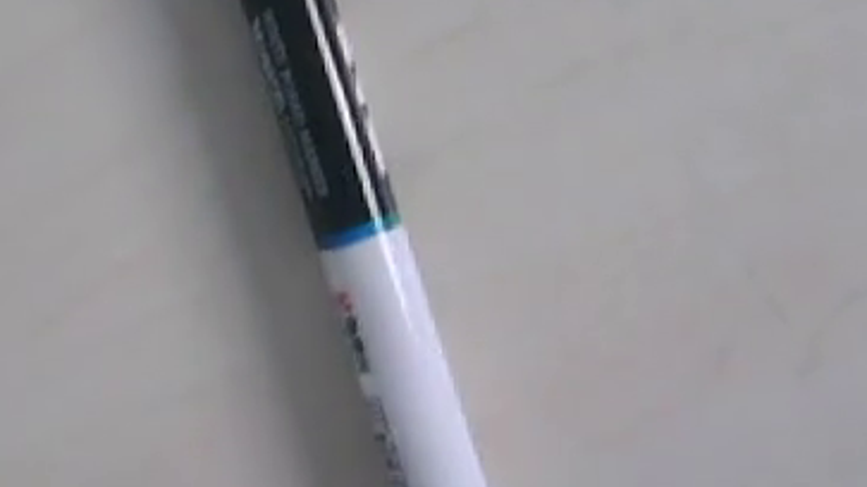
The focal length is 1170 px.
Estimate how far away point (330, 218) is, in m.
0.190
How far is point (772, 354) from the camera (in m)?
0.204
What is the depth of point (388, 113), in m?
0.199
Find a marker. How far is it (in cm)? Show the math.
Location: (443, 449)
Edges: (310, 224), (392, 197)
Size in pixels = √((392 − 310)² + (224 − 197)²) = 86 px
True size ≈ 1.4 cm
Distance = focal length × true size ÷ size in pixels = 1170 × 1.4 ÷ 86 = 19.0 cm
